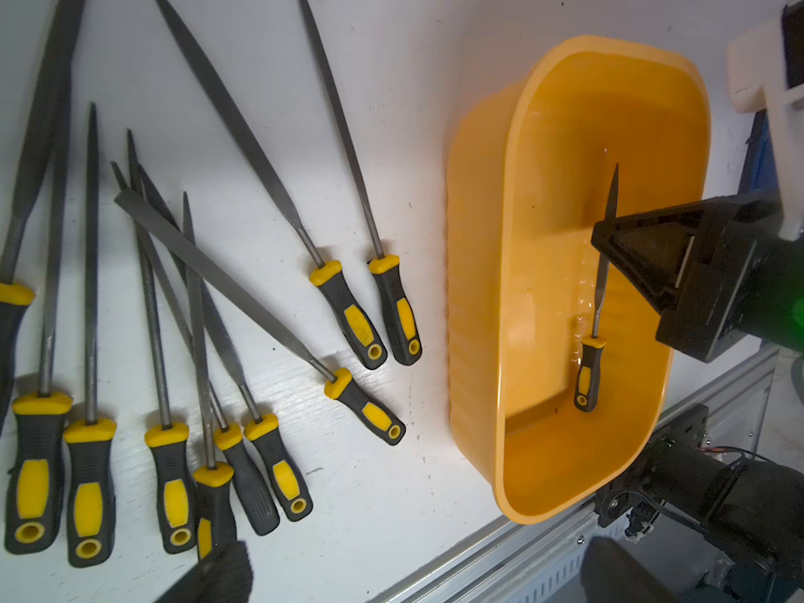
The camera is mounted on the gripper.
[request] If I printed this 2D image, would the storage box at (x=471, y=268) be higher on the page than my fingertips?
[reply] yes
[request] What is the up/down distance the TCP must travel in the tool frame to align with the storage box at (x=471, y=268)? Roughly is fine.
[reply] up by 26 mm
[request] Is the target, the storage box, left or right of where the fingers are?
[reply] right
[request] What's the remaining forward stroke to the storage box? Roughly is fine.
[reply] 141 mm
